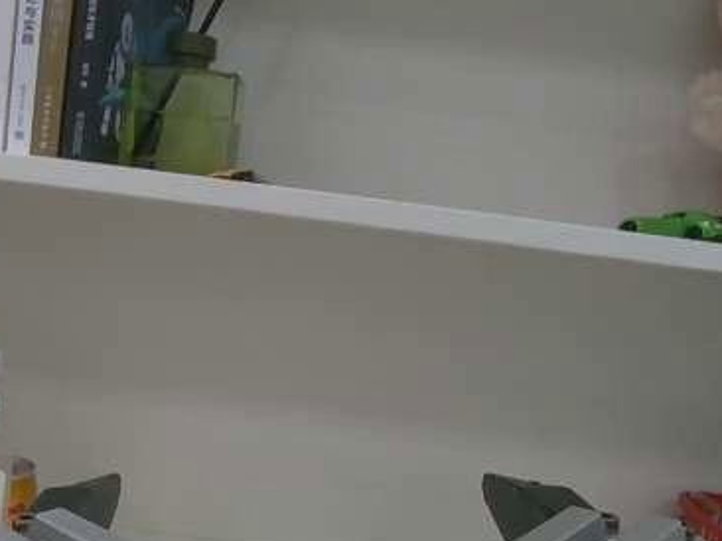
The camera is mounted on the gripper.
Input: I'd like to know how much farther the spot at pixel (350, 85) is than the spot at pixel (661, 255) from where the camera is. Reply in plain English.
Output: The spot at pixel (350, 85) is 21.5 centimeters farther back.
Input: How long would a straight line from the spot at pixel (661, 255) to the spot at pixel (283, 324) be? Reply in plain English.
Output: Roughly 35.6 centimeters.
Input: Can you tell how far the spot at pixel (127, 514) is from the camera? Reply in plain English.
Output: Roughly 74.8 centimeters from the viewpoint.
Input: camera to the spot at pixel (371, 261) distance pls
Reply in plain English.
Output: Its depth is about 76.4 centimeters.
Input: The spot at pixel (139, 405) and the spot at pixel (127, 514): distance? Reply in plain English.
Output: Roughly 11.1 centimeters.
